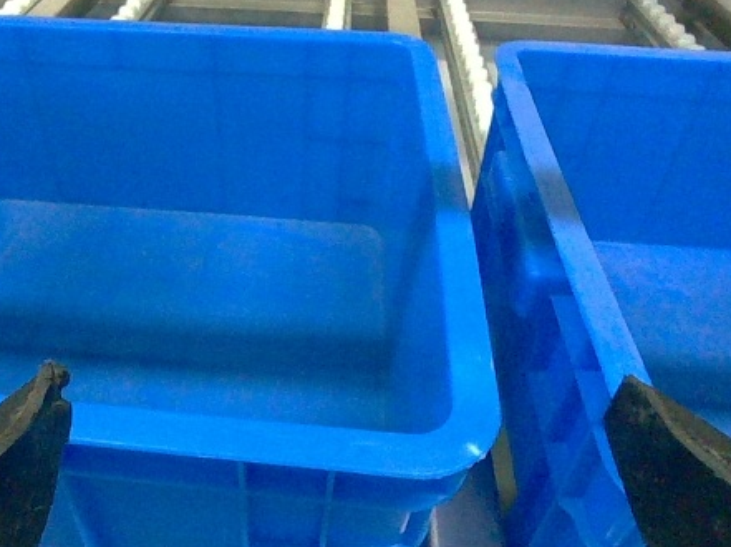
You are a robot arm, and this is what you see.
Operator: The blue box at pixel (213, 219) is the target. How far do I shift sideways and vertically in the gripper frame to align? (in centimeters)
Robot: left 6.8, down 17.8
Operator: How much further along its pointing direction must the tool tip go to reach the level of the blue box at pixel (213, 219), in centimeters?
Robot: 40.0
